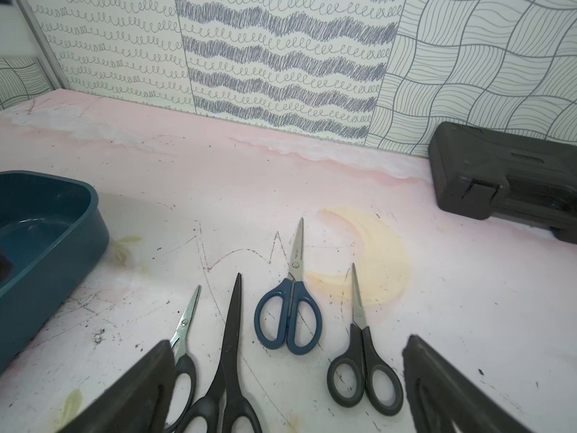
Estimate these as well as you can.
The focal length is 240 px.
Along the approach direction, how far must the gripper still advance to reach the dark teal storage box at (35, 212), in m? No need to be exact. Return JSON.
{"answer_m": 0.22}
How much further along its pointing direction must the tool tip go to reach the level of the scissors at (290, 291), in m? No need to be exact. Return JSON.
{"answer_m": 0.14}
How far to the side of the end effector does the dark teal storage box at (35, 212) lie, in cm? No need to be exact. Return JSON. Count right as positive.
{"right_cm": -33}
